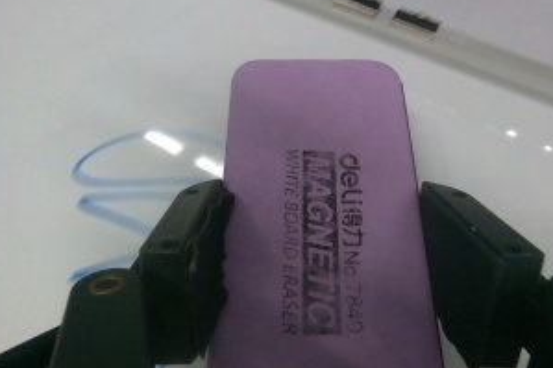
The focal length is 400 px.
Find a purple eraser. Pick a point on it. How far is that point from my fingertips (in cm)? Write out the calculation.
Where the fingertips would meet: pixel (312, 215), depth: about 11.2 cm
Purple eraser: pixel (326, 341), depth: about 7.6 cm
Ahead = object depth - fingertip depth = 7.6 - 11.2 = -3.6 cm
Right of the fingertips: about 0.0 cm
Down from the fingertips: about 2.2 cm
Total distance = sqrt(ahead^2 + right^2 + down^2) = sqrt((-3.6)^2 + 0.0^2 + 2.2^2) = 4.2 cm
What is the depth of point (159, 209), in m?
0.131
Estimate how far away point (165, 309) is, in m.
0.069
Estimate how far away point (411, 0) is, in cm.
18.3
